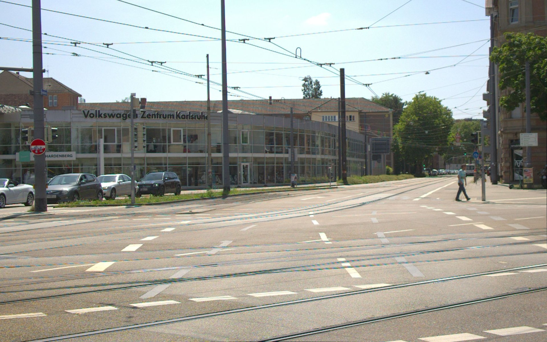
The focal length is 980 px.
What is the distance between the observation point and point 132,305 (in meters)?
10.3

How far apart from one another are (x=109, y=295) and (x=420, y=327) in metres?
4.01

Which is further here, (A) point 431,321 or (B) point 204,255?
(B) point 204,255

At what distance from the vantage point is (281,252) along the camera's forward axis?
17.0 m

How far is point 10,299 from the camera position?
10815 millimetres

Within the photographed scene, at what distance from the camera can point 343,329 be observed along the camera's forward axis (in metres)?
8.61

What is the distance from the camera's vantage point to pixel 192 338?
8161mm

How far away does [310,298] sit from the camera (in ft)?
35.0

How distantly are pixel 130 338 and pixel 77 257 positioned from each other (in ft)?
27.4

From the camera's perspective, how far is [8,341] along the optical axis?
27.1 ft

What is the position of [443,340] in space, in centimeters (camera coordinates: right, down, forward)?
(142, 142, 807)

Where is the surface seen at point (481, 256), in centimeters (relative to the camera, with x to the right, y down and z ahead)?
(331, 140, 1543)

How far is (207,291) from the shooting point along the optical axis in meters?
11.4

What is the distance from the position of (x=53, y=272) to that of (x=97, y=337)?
5.49m

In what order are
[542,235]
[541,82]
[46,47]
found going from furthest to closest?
1. [541,82]
2. [46,47]
3. [542,235]

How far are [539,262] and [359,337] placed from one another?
6.92 metres

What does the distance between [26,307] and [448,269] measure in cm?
593

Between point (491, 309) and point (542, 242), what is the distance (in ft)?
29.5

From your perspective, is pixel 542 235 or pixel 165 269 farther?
pixel 542 235

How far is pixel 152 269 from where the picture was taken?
1420 centimetres

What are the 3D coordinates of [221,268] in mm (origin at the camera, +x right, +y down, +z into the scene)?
(-722, 1443, 14023)

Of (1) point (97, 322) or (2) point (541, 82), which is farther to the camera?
(2) point (541, 82)

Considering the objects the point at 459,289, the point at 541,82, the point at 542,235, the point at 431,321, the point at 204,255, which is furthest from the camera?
the point at 541,82
